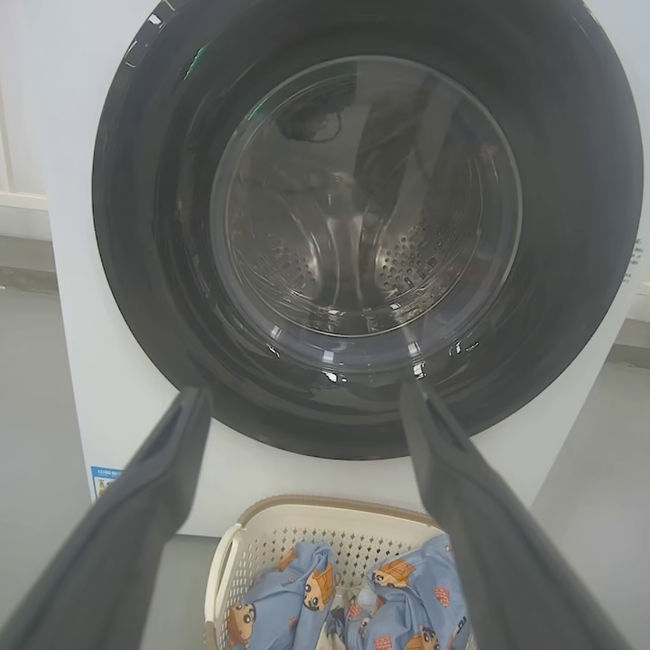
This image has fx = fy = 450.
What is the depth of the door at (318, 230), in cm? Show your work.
Real size ≈ 48.7 cm
Opposite edges: (95, 230), (636, 230)
Size in the image = 636 - 95 = 541 px
Distance from the camera = focal length · real size / size in the image = 450 · 48.7 / 541 = 40.5 cm
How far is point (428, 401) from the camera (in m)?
0.097
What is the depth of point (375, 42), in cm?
35.2
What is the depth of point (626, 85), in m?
0.337
